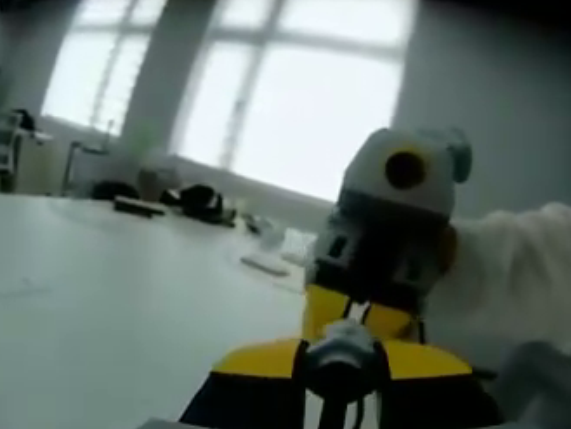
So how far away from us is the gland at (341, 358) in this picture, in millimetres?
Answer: Around 98 millimetres.
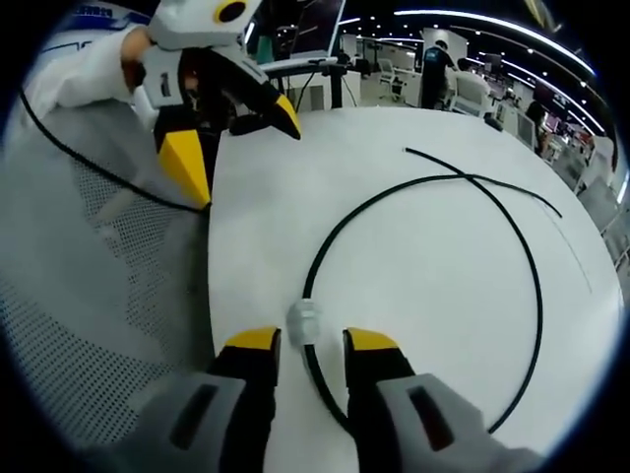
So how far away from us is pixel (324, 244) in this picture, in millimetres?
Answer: Around 185 millimetres.
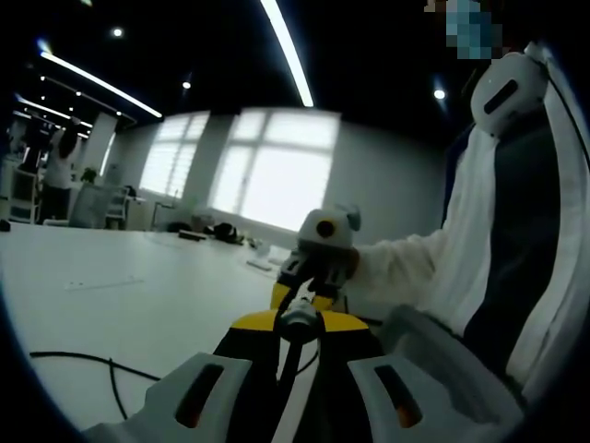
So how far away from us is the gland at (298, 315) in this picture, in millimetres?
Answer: Around 91 millimetres.
